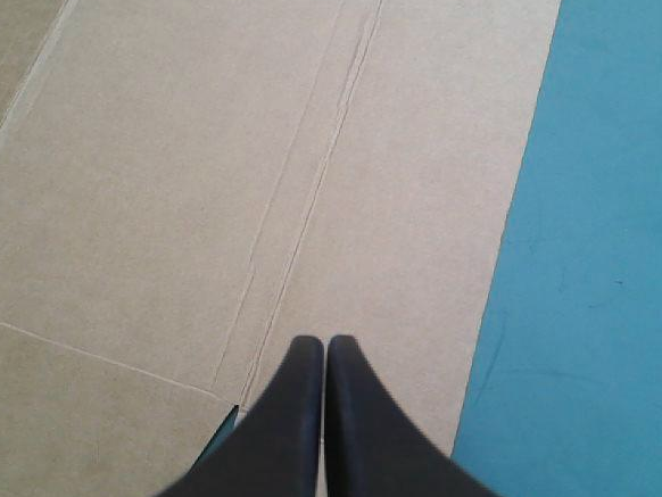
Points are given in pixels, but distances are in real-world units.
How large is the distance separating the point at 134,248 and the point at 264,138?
9.1 centimetres

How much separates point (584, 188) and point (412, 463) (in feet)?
0.829

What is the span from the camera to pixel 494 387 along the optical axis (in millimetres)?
266

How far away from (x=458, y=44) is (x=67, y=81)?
0.747 feet

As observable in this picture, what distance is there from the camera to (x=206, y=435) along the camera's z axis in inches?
10.46

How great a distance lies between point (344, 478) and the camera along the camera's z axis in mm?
75

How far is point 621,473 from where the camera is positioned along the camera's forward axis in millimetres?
253

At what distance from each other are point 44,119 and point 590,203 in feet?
0.988

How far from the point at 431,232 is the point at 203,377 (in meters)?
0.134

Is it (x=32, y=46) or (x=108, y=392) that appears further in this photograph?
(x=32, y=46)

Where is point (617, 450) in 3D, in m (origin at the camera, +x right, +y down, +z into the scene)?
(0.125, 0.089, 0.256)

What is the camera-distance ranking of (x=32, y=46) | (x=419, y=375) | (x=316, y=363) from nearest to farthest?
(x=316, y=363)
(x=419, y=375)
(x=32, y=46)

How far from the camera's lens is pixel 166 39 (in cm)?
33.0

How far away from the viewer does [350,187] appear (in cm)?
29.7

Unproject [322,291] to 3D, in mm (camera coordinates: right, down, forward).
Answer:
(-4, 22, 282)

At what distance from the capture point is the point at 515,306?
27.5 centimetres

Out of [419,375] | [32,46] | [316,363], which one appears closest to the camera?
[316,363]

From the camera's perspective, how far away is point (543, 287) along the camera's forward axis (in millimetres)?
277

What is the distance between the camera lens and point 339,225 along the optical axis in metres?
0.291

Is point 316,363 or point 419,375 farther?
point 419,375

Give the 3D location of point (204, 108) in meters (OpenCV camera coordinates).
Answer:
(-0.072, -0.079, 0.315)

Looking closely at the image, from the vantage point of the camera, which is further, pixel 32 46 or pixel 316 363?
pixel 32 46

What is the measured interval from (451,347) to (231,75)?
19.2 cm
